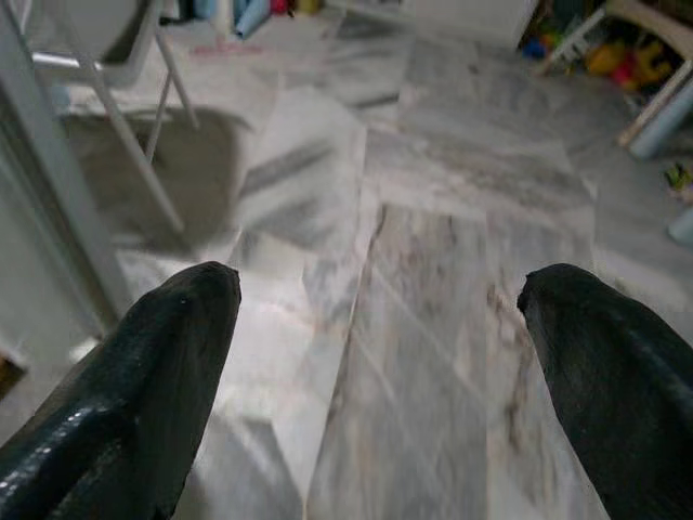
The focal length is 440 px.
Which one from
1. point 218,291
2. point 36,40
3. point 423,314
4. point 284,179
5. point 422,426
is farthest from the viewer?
point 284,179

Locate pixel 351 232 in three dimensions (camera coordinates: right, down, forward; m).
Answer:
(0.010, -0.060, 1.129)

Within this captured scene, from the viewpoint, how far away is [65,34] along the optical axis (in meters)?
0.652

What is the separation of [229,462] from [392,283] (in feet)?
1.703

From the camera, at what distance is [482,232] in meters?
1.219

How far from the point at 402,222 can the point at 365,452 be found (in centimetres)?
60.3

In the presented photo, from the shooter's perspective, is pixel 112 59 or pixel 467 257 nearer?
pixel 112 59

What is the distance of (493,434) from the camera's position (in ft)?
2.831

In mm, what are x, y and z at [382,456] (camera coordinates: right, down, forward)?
(65, 369, 803)

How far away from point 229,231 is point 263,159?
0.952 ft

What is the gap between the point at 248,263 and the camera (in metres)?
1.007

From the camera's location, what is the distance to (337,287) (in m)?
1.012

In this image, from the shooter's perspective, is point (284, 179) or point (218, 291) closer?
point (218, 291)

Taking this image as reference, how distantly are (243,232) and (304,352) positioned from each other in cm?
34.6

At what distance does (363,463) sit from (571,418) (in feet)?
2.581

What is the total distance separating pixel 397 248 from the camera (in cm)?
112.3

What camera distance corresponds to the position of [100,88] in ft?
2.387

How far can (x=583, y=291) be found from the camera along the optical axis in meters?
0.081

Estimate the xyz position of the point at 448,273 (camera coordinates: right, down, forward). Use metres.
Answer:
(0.254, 0.045, 1.101)

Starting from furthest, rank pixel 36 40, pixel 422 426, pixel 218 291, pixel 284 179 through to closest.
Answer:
pixel 284 179, pixel 422 426, pixel 36 40, pixel 218 291

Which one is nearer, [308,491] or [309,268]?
[308,491]

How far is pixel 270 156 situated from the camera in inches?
49.51

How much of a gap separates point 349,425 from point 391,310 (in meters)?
0.278
